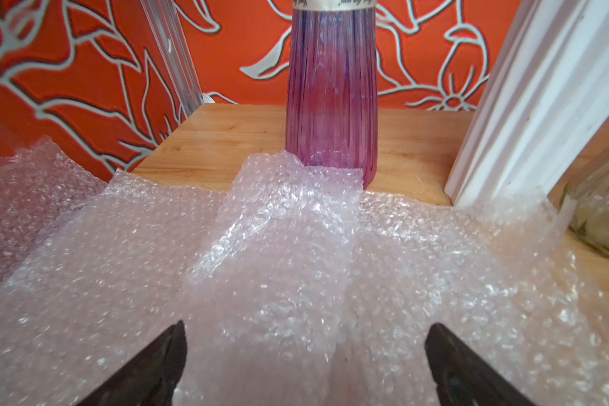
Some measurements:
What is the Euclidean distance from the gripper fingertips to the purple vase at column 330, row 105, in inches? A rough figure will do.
I'd put it at 7 inches.
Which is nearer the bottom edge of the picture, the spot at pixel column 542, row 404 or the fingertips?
The spot at pixel column 542, row 404 is closer to the bottom edge than the fingertips.
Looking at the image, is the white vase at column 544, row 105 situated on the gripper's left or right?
Easy: right.
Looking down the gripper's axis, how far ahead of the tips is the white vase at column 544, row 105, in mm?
113 millimetres more.
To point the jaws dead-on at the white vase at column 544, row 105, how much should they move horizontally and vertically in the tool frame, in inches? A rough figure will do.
You'd move 6 inches to the right and 3 inches up.
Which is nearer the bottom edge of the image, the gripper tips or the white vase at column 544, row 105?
The gripper tips are nearer the bottom of the image than the white vase at column 544, row 105.
